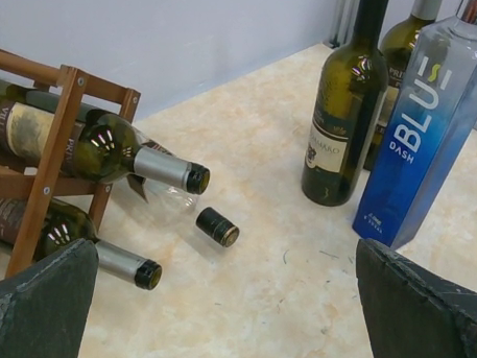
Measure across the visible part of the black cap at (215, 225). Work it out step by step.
Actual size ≈ 5.3 cm
Opposite edges: (199, 213), (235, 240)
Apparent size = √((235 - 199)² + (240 - 213)²) = 45 px
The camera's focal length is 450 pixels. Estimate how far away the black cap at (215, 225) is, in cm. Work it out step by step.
Depth = focal length · actual size / apparent size = 450 · 5.3 / 45 = 53.0 cm
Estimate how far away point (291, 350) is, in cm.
47.3
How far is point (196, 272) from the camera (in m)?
0.536
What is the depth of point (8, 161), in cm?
48.6
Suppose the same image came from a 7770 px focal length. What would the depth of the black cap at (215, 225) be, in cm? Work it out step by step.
Depth = focal length · actual size / apparent size = 7770 · 5.3 / 45 = 915.1 cm
